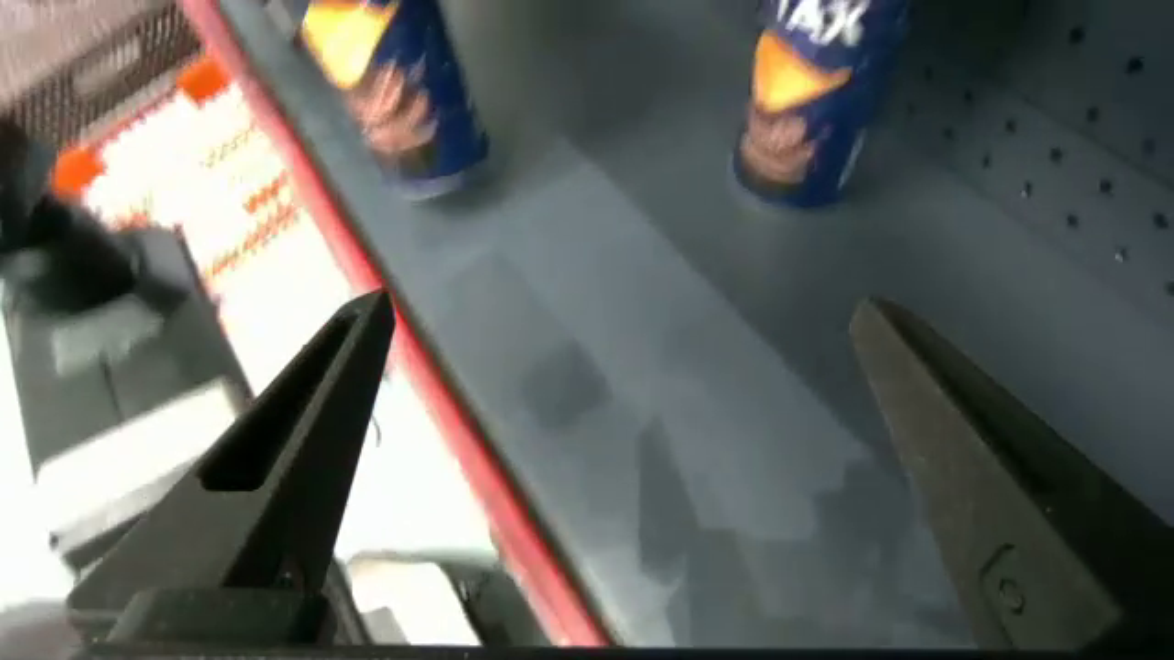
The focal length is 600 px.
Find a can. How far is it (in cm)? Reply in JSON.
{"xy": [830, 39], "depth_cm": 22.8}
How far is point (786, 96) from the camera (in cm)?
26.2
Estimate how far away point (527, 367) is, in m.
0.311
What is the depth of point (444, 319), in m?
0.329
